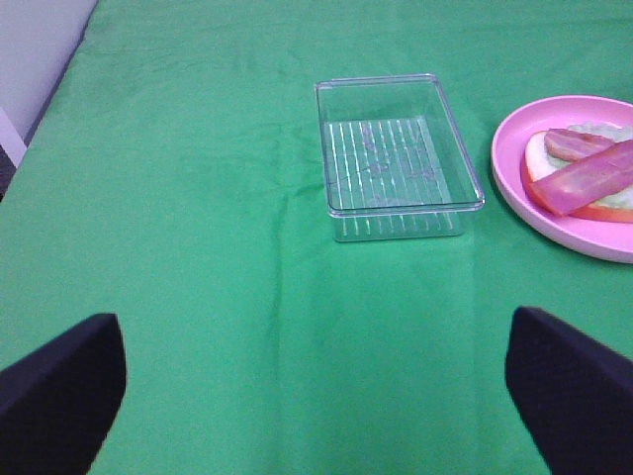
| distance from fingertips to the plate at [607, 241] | 0.409 m |
